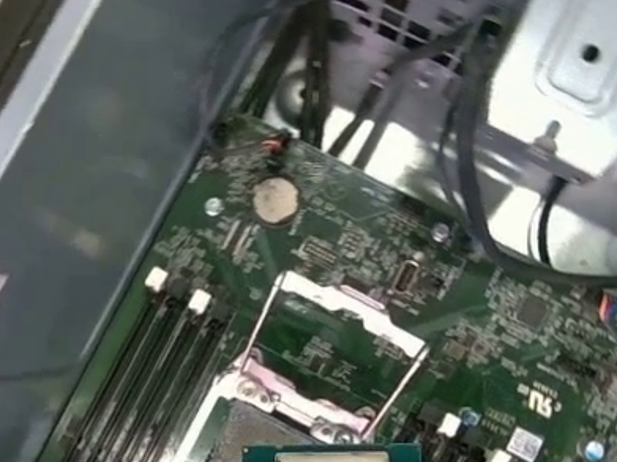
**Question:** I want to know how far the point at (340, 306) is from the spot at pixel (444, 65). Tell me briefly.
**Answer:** About 0.122 meters, straight-line.

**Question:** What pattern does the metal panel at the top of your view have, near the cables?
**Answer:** Rows of small holes

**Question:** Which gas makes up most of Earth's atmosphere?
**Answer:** Nitrogen

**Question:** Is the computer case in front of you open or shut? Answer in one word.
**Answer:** Open

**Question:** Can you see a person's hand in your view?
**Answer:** No

